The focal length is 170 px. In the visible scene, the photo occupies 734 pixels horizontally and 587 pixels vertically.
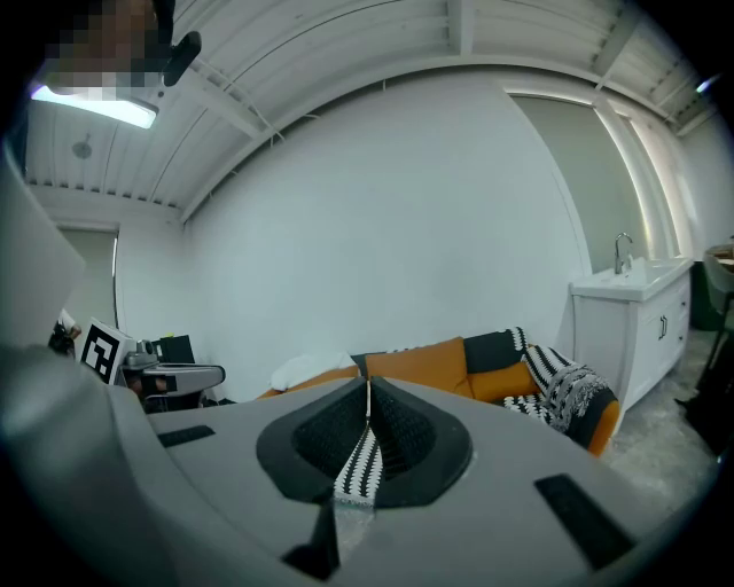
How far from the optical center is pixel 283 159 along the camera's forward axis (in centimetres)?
124.9

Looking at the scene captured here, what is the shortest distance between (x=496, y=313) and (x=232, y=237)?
2330 millimetres

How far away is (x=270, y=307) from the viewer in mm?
1332

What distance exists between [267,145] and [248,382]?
250.5cm

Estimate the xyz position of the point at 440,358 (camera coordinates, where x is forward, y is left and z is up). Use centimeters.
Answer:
(79.1, -36.0, -31.9)

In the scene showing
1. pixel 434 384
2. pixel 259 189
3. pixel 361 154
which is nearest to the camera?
pixel 434 384

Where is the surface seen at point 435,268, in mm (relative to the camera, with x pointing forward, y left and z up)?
(948, -384, 144)

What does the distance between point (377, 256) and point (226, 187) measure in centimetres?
208.0

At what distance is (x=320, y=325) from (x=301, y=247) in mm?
591

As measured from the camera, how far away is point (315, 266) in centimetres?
118.0

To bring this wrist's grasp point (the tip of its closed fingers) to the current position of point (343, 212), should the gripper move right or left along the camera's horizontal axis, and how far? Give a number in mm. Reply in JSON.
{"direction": "left", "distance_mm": 160}

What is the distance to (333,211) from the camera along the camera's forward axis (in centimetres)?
112.3

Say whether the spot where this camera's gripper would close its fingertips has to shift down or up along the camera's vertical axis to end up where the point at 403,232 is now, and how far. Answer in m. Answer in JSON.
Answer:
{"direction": "up", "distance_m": 0.424}

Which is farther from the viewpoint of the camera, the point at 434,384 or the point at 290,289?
the point at 290,289

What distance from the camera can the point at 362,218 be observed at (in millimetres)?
1063

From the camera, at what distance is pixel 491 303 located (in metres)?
0.86

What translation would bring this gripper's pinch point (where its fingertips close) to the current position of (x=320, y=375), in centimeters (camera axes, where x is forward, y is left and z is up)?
(84.3, 27.5, -43.0)

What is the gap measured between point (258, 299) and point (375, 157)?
4.807ft

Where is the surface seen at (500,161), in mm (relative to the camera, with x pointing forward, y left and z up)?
(774, -840, 845)

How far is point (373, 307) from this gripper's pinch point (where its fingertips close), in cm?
96.3

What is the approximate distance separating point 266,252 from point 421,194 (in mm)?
1269

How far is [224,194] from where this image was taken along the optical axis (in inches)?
60.30

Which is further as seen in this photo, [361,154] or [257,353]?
[257,353]

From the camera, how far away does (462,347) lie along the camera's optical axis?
79.6 centimetres

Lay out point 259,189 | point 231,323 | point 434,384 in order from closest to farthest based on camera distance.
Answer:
point 434,384 < point 259,189 < point 231,323

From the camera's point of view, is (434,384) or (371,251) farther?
(371,251)

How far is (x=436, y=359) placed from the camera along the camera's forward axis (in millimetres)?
796
